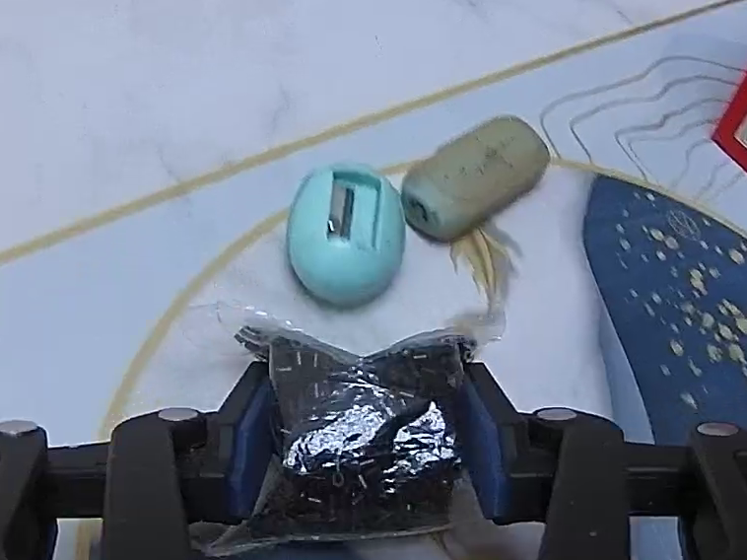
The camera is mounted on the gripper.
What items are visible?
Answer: A bag of small dark pieces, a teal sharpener, a worn eraser, part of a red object and the gripper's jaws are visible.
Is the width of the teal egg-shaped sharpener at [346, 238] above 0.07 m? Reply YES or NO.
Answer: NO
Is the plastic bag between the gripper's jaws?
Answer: Yes, it's between them.
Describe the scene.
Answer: A gripper with dark jaws is holding a clear plastic bag filled with small dark pieces. Beyond it, a teal pencil sharpener and a worn grey-green eraser rest on a pale surface with gold lines and a blue patterned area. Part of a red object shows at the right edge.
